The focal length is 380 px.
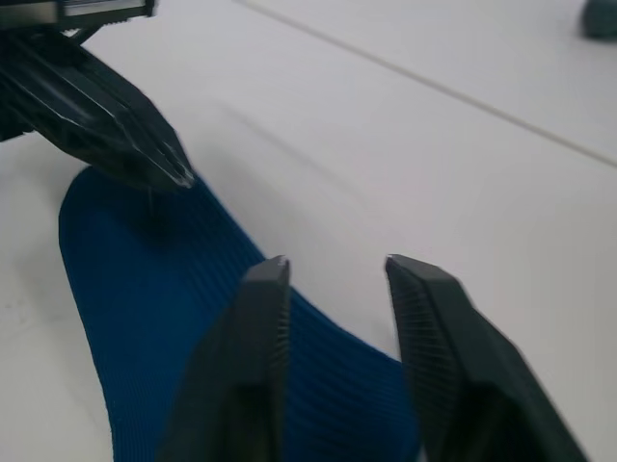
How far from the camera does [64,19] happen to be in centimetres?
13.4

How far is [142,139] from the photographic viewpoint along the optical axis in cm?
13.1

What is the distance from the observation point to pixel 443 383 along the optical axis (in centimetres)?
6.4

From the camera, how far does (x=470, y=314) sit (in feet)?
0.225

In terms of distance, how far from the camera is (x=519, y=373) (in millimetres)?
61

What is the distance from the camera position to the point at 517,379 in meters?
0.060

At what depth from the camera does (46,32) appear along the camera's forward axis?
135 millimetres

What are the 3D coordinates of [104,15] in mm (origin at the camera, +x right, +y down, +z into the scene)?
(-79, -82, 144)

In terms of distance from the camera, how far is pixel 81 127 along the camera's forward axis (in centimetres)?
12.4

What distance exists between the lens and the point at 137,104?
136mm

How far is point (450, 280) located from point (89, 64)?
0.144 m

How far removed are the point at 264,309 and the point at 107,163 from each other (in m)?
0.097

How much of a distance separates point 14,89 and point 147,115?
0.042 meters

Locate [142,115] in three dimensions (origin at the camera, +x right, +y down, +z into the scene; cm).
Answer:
(-6.0, -4.1, 13.5)

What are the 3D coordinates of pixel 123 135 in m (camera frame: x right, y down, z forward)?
(-0.063, -0.032, 0.127)

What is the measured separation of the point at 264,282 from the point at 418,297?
3.1 cm
